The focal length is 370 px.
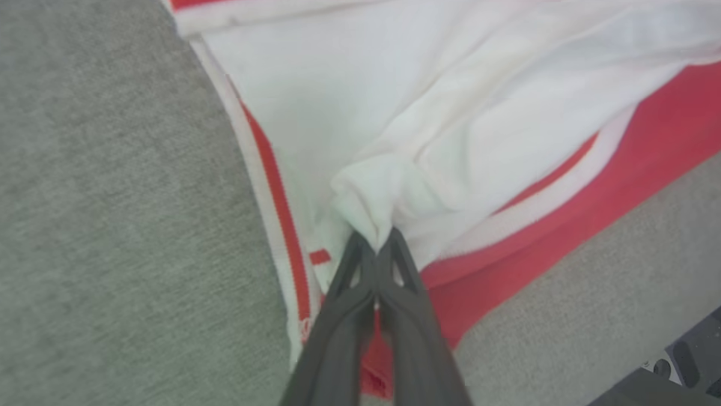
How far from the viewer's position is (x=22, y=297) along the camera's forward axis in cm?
10.4

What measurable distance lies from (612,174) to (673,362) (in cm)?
46.3

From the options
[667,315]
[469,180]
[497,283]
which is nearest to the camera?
[469,180]

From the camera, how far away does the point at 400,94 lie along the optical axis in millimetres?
106

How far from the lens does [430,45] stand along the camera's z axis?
0.348 feet

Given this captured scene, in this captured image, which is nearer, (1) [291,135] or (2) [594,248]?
(1) [291,135]

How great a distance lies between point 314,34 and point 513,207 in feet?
0.256

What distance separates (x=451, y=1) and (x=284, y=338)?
114 millimetres

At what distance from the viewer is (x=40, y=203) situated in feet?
0.342

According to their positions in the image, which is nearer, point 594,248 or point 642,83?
point 642,83

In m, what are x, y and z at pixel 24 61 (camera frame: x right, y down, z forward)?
(-0.092, -0.039, 0.104)

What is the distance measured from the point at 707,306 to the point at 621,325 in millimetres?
55

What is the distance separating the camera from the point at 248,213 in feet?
0.366

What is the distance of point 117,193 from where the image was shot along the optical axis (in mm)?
106

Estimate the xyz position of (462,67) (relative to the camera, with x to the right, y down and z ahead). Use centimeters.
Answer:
(3.0, -4.0, 10.5)

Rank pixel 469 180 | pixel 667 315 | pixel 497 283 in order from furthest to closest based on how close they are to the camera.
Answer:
pixel 667 315 > pixel 497 283 > pixel 469 180

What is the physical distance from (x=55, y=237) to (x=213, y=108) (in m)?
0.056

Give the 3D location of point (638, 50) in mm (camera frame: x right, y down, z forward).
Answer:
(88, -49, 107)

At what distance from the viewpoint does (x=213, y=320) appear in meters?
0.112

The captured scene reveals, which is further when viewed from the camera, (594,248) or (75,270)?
(594,248)

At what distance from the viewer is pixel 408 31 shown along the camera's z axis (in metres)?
0.105

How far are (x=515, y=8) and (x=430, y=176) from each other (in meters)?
0.058

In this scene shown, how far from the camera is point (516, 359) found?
132 millimetres
